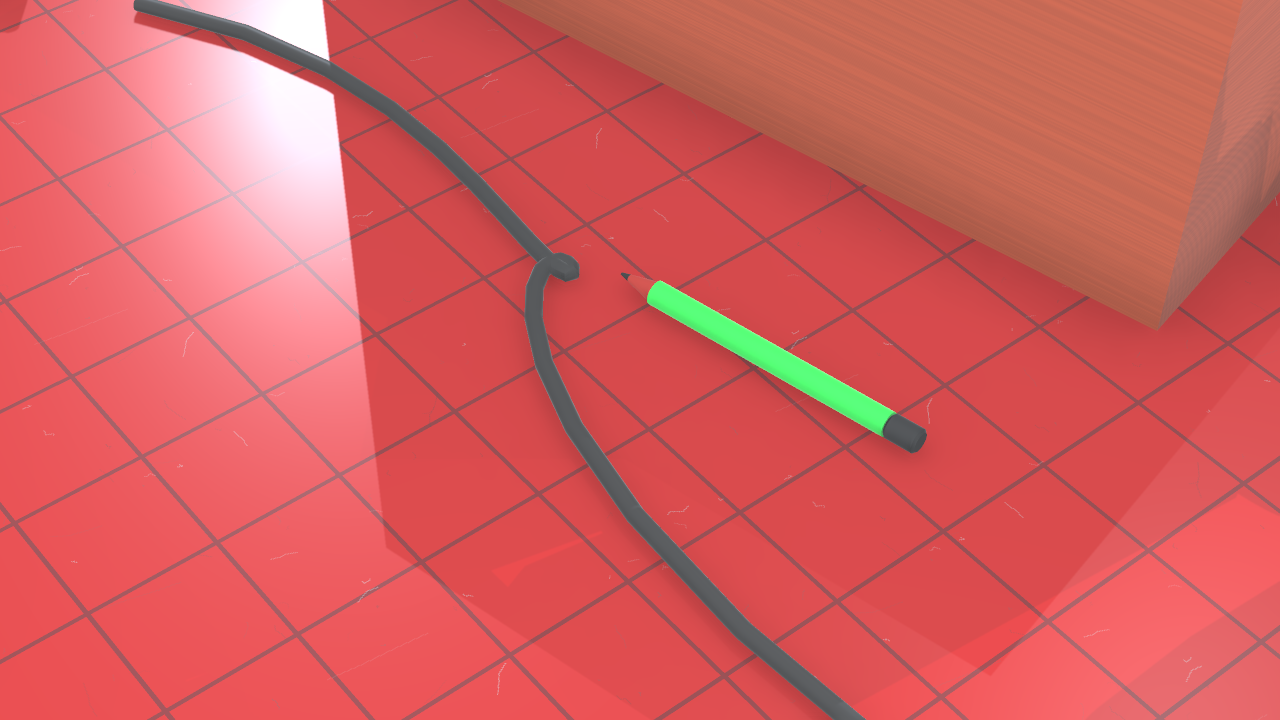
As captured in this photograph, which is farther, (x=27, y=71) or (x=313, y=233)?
(x=27, y=71)

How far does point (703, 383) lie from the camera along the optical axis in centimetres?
76.3

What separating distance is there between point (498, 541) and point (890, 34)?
22.6 centimetres

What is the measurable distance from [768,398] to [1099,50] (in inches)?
6.15

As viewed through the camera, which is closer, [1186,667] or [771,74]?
[1186,667]

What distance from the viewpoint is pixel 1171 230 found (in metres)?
0.76

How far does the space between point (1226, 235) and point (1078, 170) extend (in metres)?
0.07

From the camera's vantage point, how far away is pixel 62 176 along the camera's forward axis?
0.83 m

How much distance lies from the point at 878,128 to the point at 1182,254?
0.12m

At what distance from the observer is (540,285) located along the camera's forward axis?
0.79m

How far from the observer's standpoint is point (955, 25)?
2.505ft

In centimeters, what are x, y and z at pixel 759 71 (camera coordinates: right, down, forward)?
(4.4, -10.6, 83.7)

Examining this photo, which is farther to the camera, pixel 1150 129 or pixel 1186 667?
pixel 1150 129

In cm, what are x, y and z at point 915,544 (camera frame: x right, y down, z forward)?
(8.7, 5.8, 71.5)

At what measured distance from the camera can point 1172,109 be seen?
2.381 ft

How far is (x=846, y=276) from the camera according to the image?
801mm

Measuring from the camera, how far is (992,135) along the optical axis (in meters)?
0.78

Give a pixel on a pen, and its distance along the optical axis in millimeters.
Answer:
(781, 363), 759 millimeters
